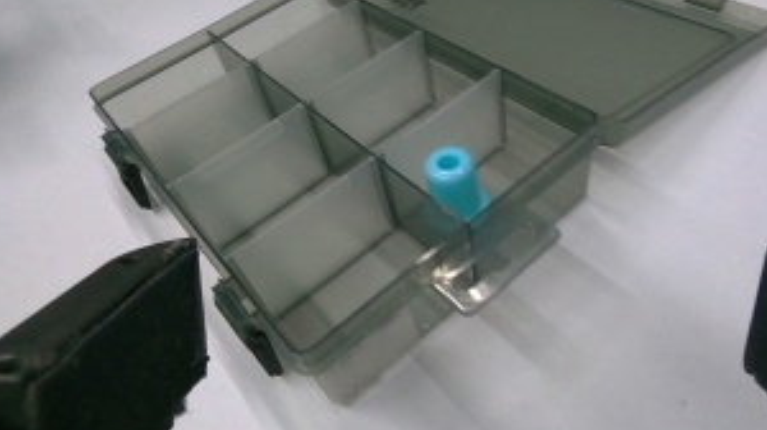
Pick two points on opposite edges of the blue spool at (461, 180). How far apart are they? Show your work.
Physical span ≈ 1.7 cm
Edge pixels: (433, 193), (477, 174)
Span in pixels = sqrt((477 - 433)^2 + (193 - 174)^2) = 48 px
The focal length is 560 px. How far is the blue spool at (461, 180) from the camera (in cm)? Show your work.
Distance from the camera = focal length * physical span / span in pixels = 560 * 1.7 / 48 = 19.8 cm
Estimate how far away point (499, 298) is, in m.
0.203
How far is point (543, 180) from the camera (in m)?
0.187
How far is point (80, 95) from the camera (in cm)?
34.7
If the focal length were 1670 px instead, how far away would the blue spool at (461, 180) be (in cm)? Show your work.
Distance from the camera = focal length * physical span / span in pixels = 1670 * 1.7 / 48 = 59.1 cm
